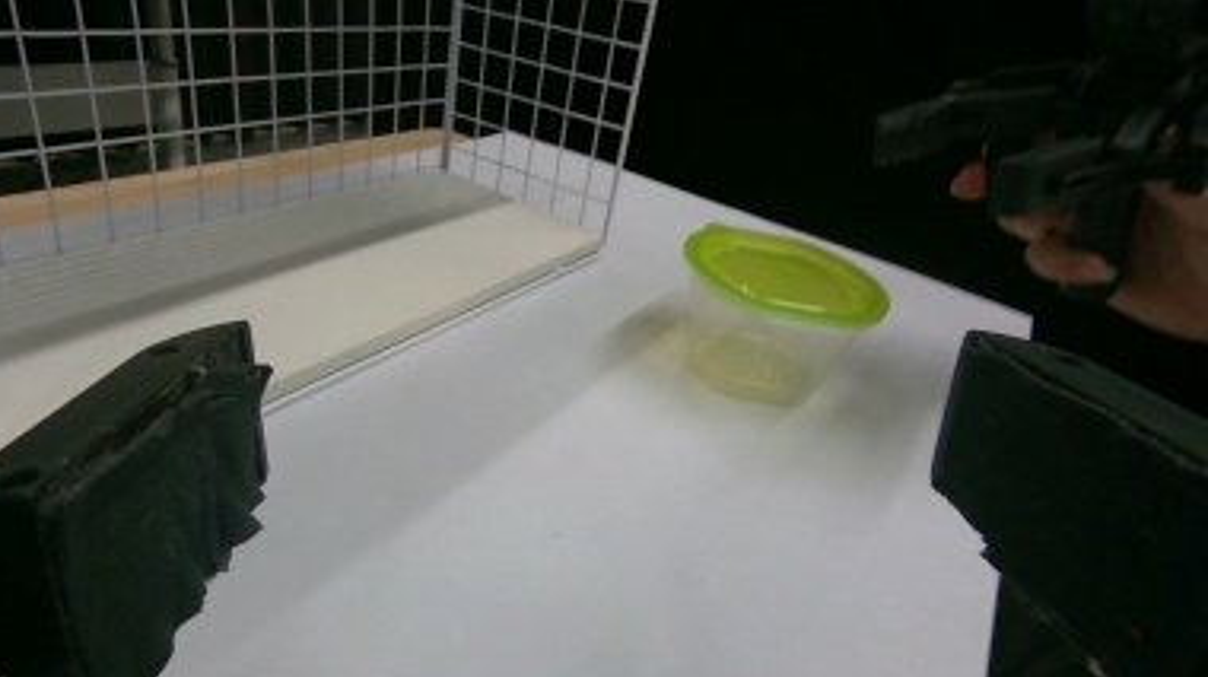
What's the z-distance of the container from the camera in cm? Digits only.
31.8
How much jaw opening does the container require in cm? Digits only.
8.0
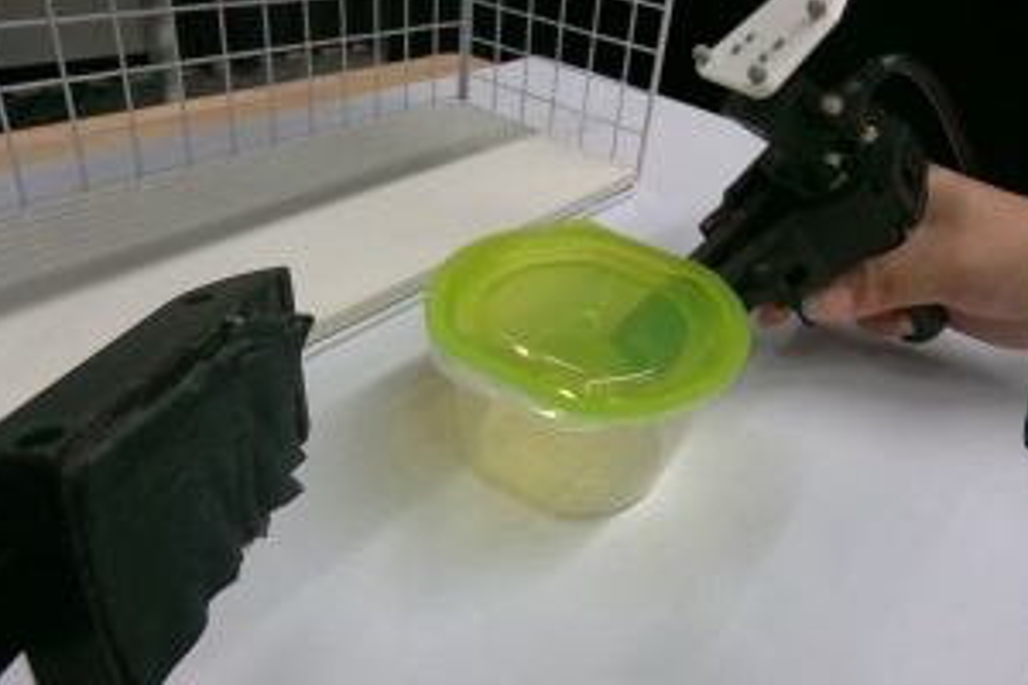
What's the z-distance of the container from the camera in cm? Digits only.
25.9
